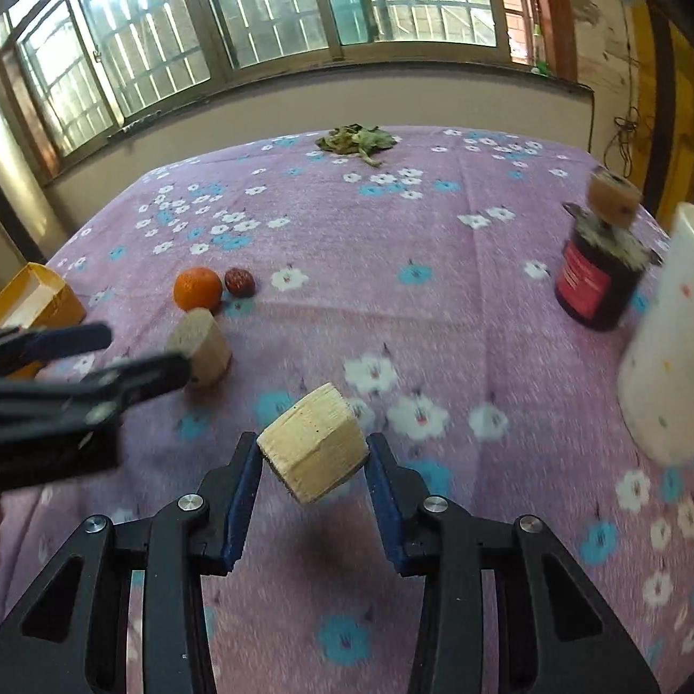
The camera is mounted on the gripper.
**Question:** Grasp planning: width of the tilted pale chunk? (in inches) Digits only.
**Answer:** 1.2

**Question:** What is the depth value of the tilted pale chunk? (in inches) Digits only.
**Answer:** 4.0

